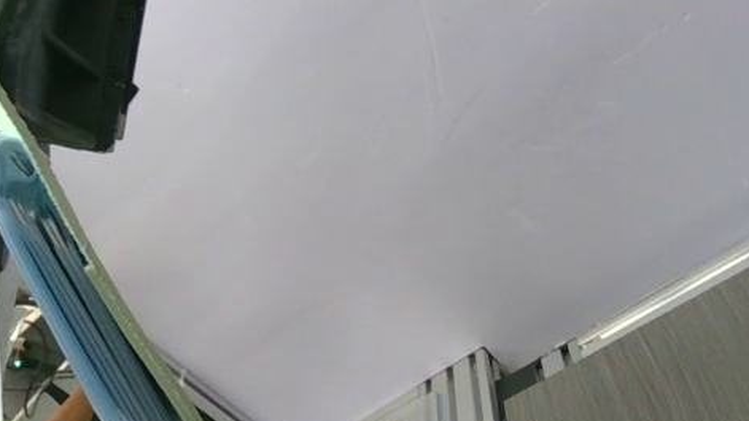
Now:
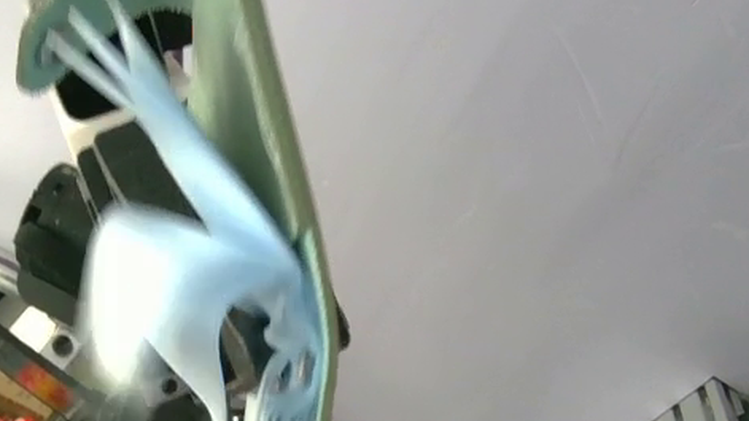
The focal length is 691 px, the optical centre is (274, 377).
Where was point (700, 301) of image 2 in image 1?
[485, 277]
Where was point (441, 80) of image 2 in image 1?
[313, 17]
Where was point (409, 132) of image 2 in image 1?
[274, 60]
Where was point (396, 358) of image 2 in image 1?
[219, 282]
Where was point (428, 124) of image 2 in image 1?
[293, 57]
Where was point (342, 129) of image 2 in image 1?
[211, 39]
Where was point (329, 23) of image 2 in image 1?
out of view
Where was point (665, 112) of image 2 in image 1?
[491, 101]
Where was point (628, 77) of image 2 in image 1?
[469, 61]
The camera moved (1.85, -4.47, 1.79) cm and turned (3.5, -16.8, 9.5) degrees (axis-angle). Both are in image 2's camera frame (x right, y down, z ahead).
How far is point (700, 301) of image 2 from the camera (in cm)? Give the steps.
In image 1: (485, 277)
Lens distortion: small
Corrected for the turn = (485, 277) rotated by (-3.5, 16.8, -9.5) degrees = (712, 252)
Disparity in y = 252 - 301 = -49 px
Pixels from centre = 252 - 377 = -125 px
Depth = (focal length * move down - pixels from centre * move ahead) / disparity = (691 * (-4.47) - (-125) * 1.79) / (-49) = (-3088.77 - (-223.75)) / (-49) = -2865.02 / (-49) = 58.5 cm
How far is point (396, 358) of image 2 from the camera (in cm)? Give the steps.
In image 1: (219, 282)
Lens distortion: small
Corrected for the turn = (219, 282) rotated by (-3.5, 16.8, -9.5) degrees = (411, 317)
Disparity in y = 317 - 358 = -41 px
Pixels from centre = 317 - 377 = -60 px
Depth = (focal length * move down - pixels from centre * move ahead) / disparity = (691 * (-4.47) - (-60) * 1.79) / (-41) = (-3088.77 - (-107.4)) / (-41) = -2981.37 / (-41) = 72.7 cm
